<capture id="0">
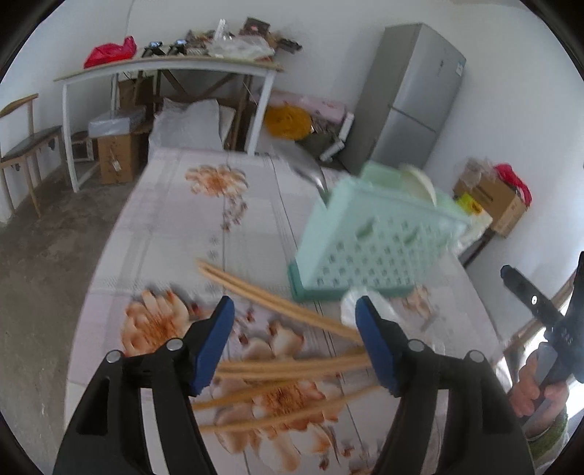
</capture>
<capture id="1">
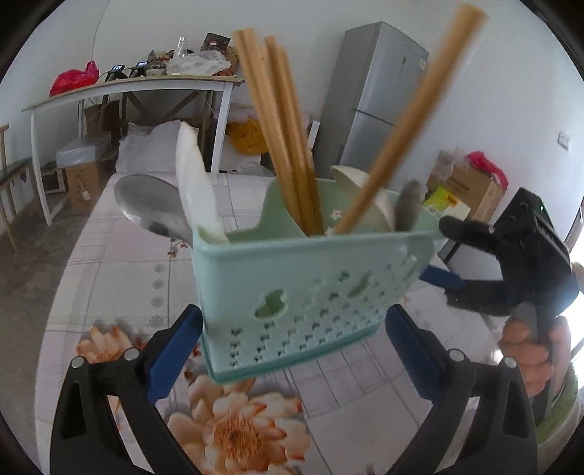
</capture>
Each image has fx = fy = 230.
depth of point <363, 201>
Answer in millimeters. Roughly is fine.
about 80 millimetres
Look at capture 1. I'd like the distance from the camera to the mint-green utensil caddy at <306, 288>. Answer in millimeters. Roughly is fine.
about 109 millimetres
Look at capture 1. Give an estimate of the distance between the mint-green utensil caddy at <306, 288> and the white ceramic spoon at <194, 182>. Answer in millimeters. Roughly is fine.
about 71 millimetres
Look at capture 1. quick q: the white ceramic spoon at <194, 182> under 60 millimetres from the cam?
no
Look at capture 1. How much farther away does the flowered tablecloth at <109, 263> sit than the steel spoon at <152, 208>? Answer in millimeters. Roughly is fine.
about 102 millimetres
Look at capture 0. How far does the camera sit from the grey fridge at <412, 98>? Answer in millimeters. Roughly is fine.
about 1257 millimetres
